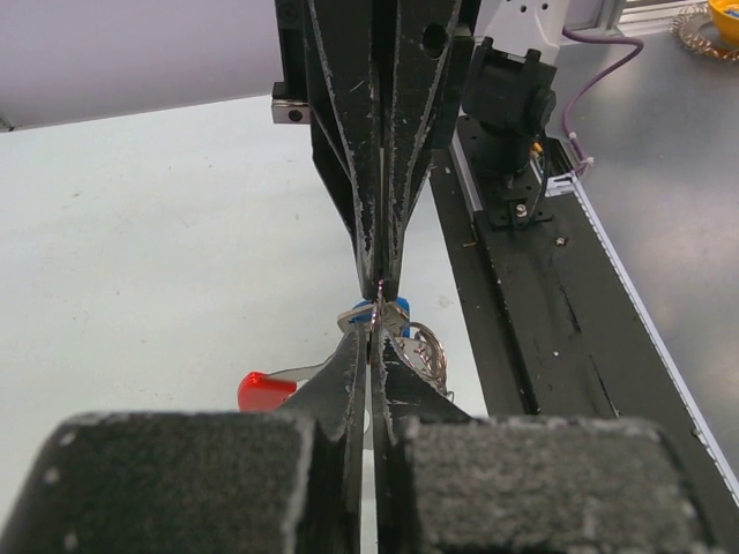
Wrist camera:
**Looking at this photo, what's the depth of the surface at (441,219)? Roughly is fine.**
530mm

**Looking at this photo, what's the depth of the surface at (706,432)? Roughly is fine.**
358mm

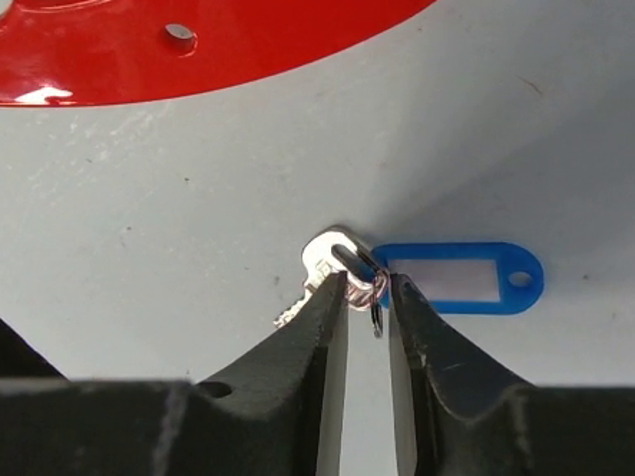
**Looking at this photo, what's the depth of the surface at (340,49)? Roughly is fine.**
111mm

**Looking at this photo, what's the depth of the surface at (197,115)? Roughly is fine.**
148mm

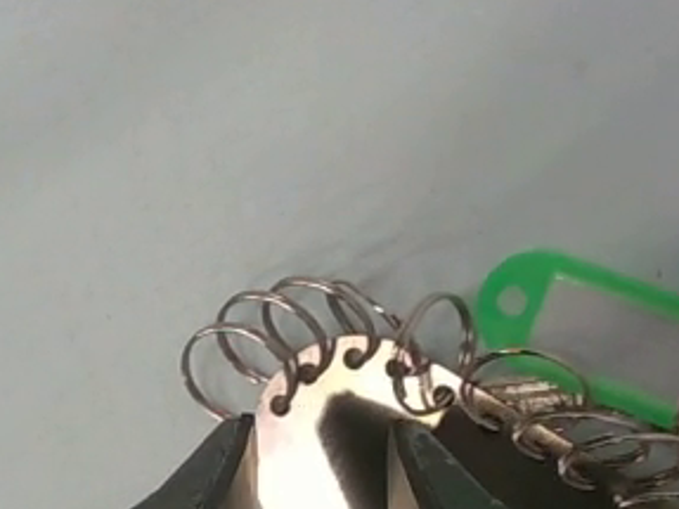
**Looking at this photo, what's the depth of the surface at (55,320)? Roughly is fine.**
199mm

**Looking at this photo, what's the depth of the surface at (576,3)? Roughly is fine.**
177mm

